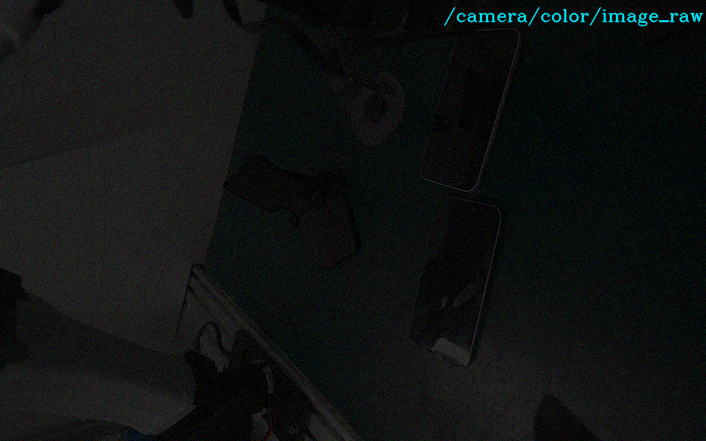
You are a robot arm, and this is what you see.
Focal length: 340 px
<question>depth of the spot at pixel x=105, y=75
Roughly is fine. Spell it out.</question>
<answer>Fifty-seven centimetres.</answer>
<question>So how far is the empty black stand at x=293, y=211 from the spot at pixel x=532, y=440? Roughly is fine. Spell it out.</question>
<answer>Thirty-three centimetres.</answer>
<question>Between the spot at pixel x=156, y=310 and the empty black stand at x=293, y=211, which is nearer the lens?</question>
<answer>The empty black stand at x=293, y=211.</answer>
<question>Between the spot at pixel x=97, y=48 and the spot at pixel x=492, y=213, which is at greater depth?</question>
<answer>The spot at pixel x=97, y=48.</answer>
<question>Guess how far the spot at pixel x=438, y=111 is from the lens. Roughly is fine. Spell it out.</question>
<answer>Thirty-six centimetres.</answer>
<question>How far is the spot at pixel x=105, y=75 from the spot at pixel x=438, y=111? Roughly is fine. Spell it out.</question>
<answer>Fifty-two centimetres.</answer>
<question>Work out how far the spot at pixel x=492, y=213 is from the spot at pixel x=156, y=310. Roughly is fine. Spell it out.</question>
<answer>Sixty-nine centimetres.</answer>
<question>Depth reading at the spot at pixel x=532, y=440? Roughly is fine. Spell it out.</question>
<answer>Twenty-seven centimetres.</answer>
